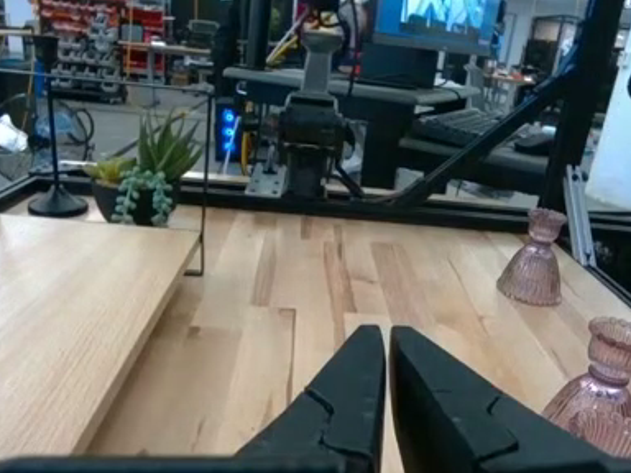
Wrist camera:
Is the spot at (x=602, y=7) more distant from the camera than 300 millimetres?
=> yes
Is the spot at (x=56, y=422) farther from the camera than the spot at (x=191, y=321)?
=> no
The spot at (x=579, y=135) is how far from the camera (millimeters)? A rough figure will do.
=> approximately 734 millimetres
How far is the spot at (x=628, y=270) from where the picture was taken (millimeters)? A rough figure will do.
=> approximately 781 millimetres
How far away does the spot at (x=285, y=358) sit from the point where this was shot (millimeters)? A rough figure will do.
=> approximately 434 millimetres
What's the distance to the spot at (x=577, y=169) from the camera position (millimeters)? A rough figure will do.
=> approximately 741 millimetres
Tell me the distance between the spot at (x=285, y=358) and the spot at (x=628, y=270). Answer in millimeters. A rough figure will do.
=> approximately 609 millimetres
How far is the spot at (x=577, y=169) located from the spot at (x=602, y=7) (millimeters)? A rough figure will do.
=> approximately 212 millimetres
